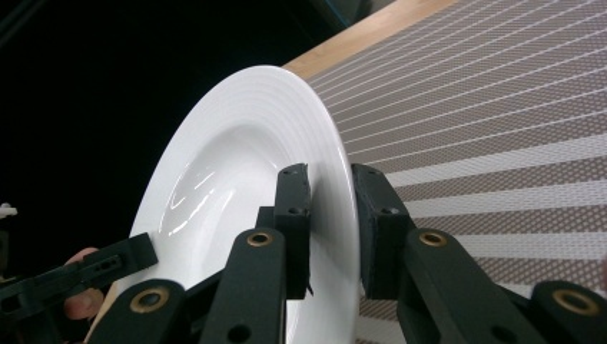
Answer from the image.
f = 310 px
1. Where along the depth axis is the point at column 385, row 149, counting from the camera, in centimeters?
22.2 cm
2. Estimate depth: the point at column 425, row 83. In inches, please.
8.9 in
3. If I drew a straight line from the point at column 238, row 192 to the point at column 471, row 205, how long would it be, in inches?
5.3 in
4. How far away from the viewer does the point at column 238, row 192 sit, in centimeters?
19.9 cm
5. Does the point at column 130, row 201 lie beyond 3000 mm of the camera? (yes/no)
No
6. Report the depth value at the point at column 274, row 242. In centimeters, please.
6.7 cm
